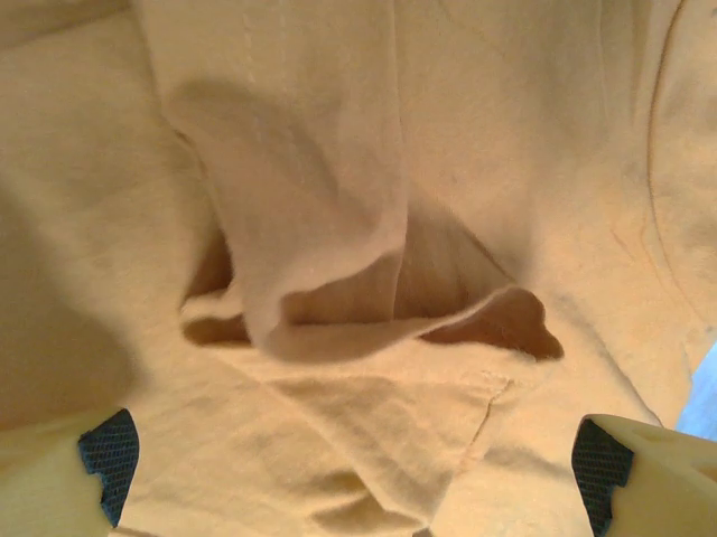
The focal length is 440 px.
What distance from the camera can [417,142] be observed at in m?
0.106

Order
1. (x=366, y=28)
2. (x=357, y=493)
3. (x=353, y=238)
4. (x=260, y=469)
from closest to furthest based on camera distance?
1. (x=366, y=28)
2. (x=353, y=238)
3. (x=260, y=469)
4. (x=357, y=493)

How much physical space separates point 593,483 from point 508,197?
0.076 meters

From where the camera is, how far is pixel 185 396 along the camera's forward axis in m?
0.111

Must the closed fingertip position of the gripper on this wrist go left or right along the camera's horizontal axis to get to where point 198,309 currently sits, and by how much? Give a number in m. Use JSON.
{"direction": "left", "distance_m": 0.036}

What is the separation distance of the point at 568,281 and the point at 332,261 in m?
0.099

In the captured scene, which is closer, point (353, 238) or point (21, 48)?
point (21, 48)

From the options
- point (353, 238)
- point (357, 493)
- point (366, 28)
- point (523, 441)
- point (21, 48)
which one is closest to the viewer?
point (21, 48)

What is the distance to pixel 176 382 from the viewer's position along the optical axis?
0.108 m

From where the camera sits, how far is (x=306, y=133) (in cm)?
9.3

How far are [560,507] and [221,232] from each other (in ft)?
0.855

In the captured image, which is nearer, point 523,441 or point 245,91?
point 245,91

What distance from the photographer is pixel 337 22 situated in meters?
0.085

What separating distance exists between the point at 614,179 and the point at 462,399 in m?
0.093

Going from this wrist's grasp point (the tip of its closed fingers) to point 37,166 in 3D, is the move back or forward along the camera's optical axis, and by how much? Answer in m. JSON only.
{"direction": "back", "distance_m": 0.019}

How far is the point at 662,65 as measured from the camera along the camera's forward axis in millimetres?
129

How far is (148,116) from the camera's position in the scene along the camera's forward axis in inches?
3.11

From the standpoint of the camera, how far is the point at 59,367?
9.4cm

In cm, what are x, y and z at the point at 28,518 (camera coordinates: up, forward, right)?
(-3.7, 6.6, -4.9)

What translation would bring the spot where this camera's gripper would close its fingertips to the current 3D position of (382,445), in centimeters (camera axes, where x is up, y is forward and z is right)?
(-2.5, 5.6, 1.0)

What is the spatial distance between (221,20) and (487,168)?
0.075 m

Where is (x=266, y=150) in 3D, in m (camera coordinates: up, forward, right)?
(0.025, 0.091, -0.018)

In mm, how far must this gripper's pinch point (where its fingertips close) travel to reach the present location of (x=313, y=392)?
39

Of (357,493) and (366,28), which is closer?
(366,28)

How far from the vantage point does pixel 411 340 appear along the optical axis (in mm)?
129

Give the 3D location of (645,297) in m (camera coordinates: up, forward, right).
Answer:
(-0.011, 0.192, 0.130)

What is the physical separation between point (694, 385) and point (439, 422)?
21.3 centimetres
